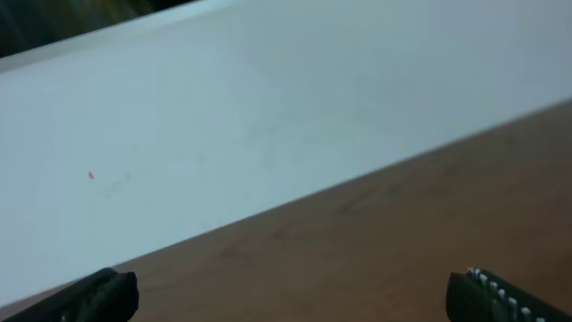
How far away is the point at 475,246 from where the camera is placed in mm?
398

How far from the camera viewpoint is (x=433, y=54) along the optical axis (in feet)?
2.090

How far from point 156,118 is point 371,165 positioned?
0.396 metres

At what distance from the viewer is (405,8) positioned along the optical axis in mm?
610

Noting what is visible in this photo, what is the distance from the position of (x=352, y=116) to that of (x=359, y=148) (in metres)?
0.063

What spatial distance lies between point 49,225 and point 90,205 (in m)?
0.075

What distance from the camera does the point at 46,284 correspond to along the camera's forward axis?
611mm

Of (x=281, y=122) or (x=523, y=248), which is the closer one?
(x=523, y=248)

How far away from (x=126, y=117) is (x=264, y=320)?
0.391 meters

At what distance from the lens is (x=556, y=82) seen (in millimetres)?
699

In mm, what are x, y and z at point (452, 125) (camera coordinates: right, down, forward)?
(330, -70, 677)

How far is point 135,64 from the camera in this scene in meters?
0.558

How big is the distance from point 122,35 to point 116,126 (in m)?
0.143

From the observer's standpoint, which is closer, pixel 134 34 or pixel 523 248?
pixel 523 248

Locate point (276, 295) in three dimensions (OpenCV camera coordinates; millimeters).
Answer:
(-11, 165, 422)

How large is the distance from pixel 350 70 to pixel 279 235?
12.35 inches

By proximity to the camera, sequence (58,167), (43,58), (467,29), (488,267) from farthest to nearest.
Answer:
(467,29) → (58,167) → (43,58) → (488,267)

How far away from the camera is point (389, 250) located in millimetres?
439

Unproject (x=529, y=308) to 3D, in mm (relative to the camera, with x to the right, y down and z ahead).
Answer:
(51, 31, 70)

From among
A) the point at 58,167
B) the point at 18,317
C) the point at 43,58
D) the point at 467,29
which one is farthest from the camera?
the point at 467,29

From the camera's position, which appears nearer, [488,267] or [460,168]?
[488,267]

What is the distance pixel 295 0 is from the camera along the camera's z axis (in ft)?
1.893

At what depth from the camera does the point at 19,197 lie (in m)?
0.574
